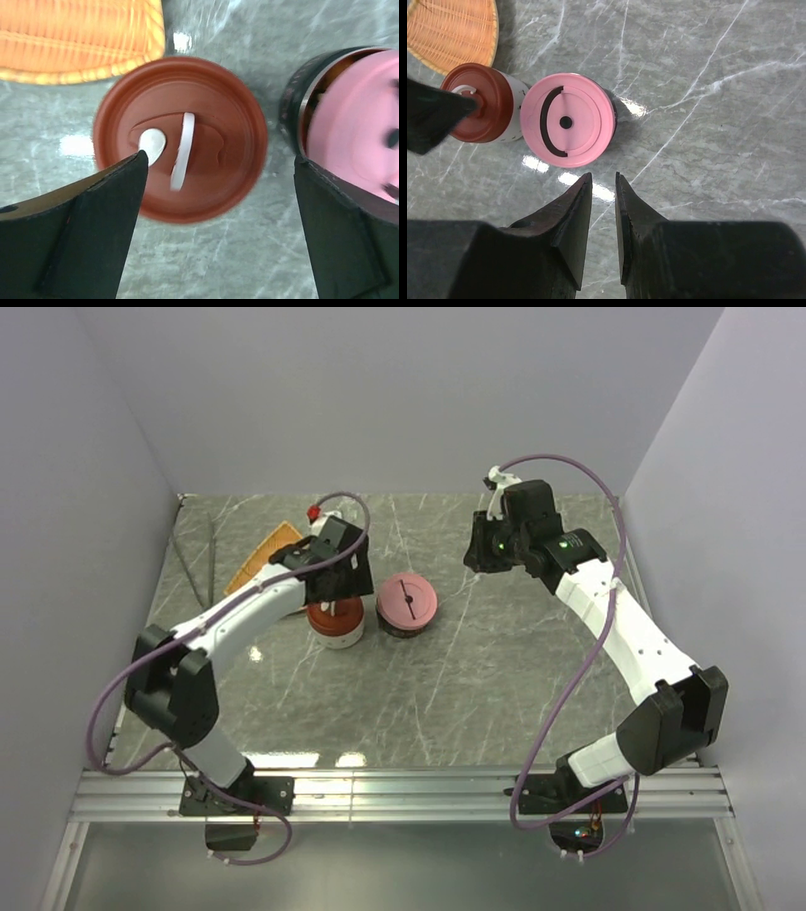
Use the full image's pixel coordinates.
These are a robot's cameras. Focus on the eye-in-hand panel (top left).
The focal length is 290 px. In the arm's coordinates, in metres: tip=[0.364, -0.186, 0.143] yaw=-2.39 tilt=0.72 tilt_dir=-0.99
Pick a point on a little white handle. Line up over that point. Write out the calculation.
Little white handle: pixel (182, 150)
Spot straight below the gripper: (213, 142)
Gap right in the picture ≈ -0.020 m
Gap up in the picture ≈ -0.001 m
Picture right, in the arm's axes = (cos(yaw), sin(yaw)) = (cos(-2.39), sin(-2.39)) = (-0.731, -0.683)
Picture up, in the arm's axes = (-sin(yaw), cos(yaw)) = (0.683, -0.731)
Move = gap right × picture right + gap up × picture up = -0.020 × (-0.731, -0.683) + (-0.001) × (0.683, -0.731) = (0.014, 0.014) m
New position = tip + move = (0.364, -0.186) + (0.014, 0.014) = (0.378, -0.172) m
Length of the move = √(0.014² + 0.014²) = 0.01980 m
Lined up before moving (within 0.02 m)? 0.01980 < 0.02, so yes
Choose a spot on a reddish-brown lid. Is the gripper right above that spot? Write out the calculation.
Reddish-brown lid: pixel (218, 103)
Spot straight below the gripper: (213, 142)
Gap right in the picture ≈ 0.003 m
Gap up in the picture ≈ 0.026 m
Picture right, in the arm's axes = (cos(yaw), sin(yaw)) = (cos(-2.39), sin(-2.39)) = (-0.731, -0.683)
Picture up, in the arm's axes = (-sin(yaw), cos(yaw)) = (0.683, -0.731)
Move = gap right × picture right + gap up × picture up = 0.003 × (-0.731, -0.683) + 0.026 × (0.683, -0.731) = (0.016, -0.021) m
New position = tip + move = (0.364, -0.186) + (0.016, -0.021) = (0.380, -0.207) m
Length of the move = √(0.016² + (-0.021)²) = 0.026 m
Lined up (within 0.02 m)? 0.026 ≥ 0.02, so no
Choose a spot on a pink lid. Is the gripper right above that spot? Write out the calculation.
Pink lid: pixel (378, 125)
Spot straight below the gripper: (213, 142)
Gap right in the picture ≈ 0.116 m
Gap up in the picture ≈ 0.010 m
Picture right, in the arm's axes = (cos(yaw), sin(yaw)) = (cos(-2.39), sin(-2.39)) = (-0.731, -0.683)
Picture up, in the arm's axes = (-sin(yaw), cos(yaw)) = (0.683, -0.731)
Move = gap right × picture right + gap up × picture up = 0.116 × (-0.731, -0.683) + 0.010 × (0.683, -0.731) = (-0.078, -0.087) m
New position = tip + move = (0.364, -0.186) + (-0.078, -0.087) = (0.286, -0.273) m
Length of the move = √((-0.078)² + (-0.087)²) = 0.117 m
Lined up (within 0.02 m)? 0.117 ≥ 0.02, so no
